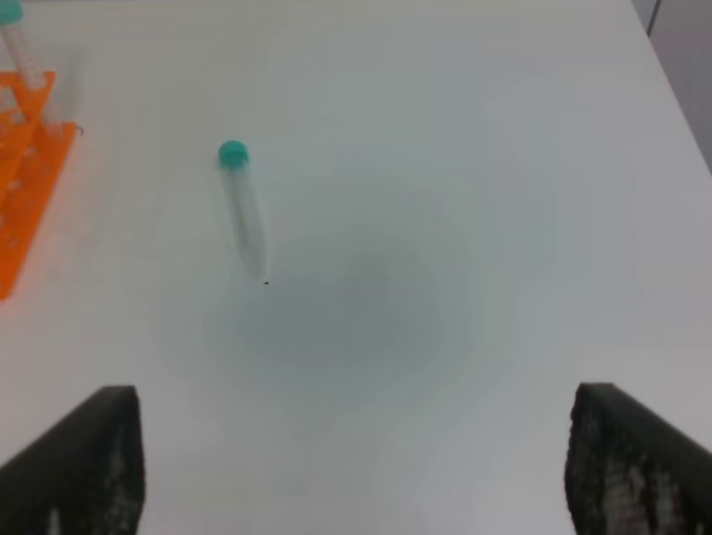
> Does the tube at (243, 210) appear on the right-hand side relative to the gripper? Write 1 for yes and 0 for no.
0
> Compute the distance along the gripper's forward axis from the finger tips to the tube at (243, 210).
About 0.37 meters.
